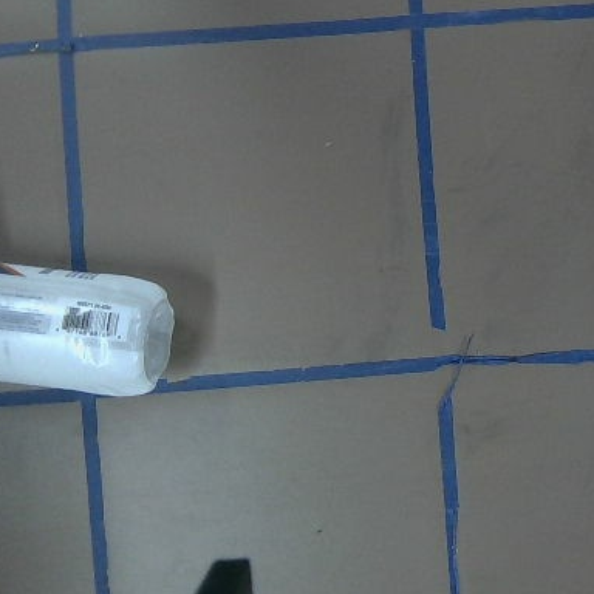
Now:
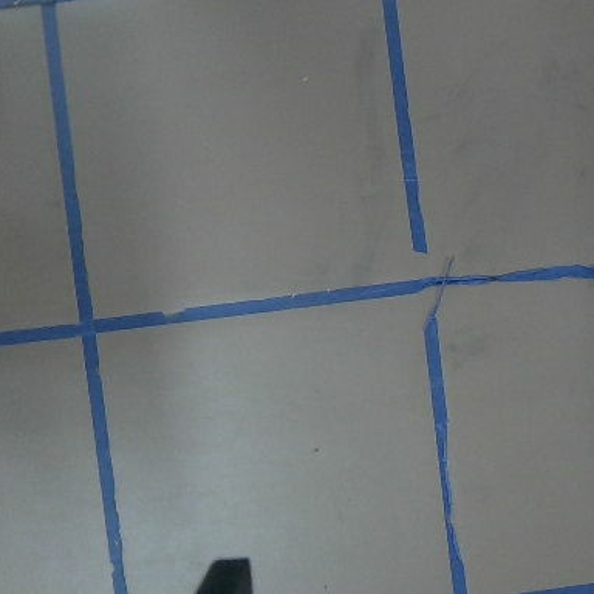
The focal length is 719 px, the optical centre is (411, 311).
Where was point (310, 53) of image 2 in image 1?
[334, 118]
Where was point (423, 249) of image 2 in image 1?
[441, 326]
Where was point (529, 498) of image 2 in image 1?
[541, 591]
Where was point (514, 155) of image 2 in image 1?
[541, 233]
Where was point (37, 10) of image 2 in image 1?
[54, 58]
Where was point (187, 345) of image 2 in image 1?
[191, 415]
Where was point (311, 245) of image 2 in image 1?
[326, 316]
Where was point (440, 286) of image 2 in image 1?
[456, 365]
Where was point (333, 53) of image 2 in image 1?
[358, 119]
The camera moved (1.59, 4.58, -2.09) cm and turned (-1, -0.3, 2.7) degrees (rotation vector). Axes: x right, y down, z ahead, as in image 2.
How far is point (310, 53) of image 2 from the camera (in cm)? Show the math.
Same point in image 1: (334, 118)
Lens distortion: small
Without the rotation = (334, 118) rotated by (1, 0.3, -2.7) degrees = (328, 108)
Disparity in y = 108 - 53 = 55 px
Pixels from centre = 108 - 311 = -203 px
Depth = (focal length * move down - pixels from centre * move ahead) / disparity = (719 * 4.58 - (-203) * (-2.09)) / 55 = (3293.02 - 424.27) / 55 = 2868.75 / 55 = 52.2 cm
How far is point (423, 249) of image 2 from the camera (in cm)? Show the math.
Same point in image 1: (441, 326)
Lens distortion: small
Without the rotation = (441, 326) rotated by (1, 0.3, -2.7) degrees = (445, 312)
Disparity in y = 312 - 249 = 63 px
Pixels from centre = 312 - 311 = 1 px
Depth = (focal length * move down - pixels from centre * move ahead) / disparity = (719 * 4.58 - 1 * (-2.09)) / 63 = (3293.02 - (-2.09)) / 63 = 3295.11 / 63 = 52.3 cm
